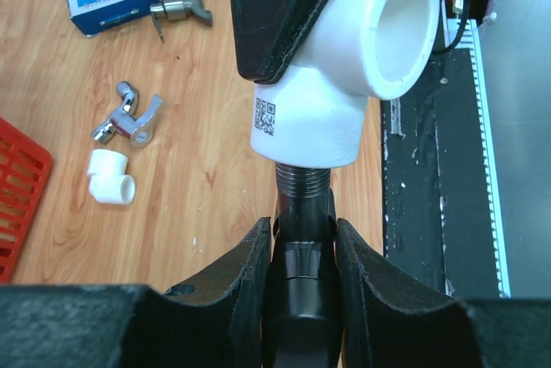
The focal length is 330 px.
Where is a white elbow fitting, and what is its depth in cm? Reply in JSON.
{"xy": [111, 183], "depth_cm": 36.0}
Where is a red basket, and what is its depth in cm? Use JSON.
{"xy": [14, 161], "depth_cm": 34.1}
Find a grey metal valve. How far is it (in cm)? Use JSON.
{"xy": [133, 128], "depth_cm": 38.4}
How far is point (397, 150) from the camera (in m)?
0.395
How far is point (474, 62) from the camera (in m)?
0.425
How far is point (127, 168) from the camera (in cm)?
40.0
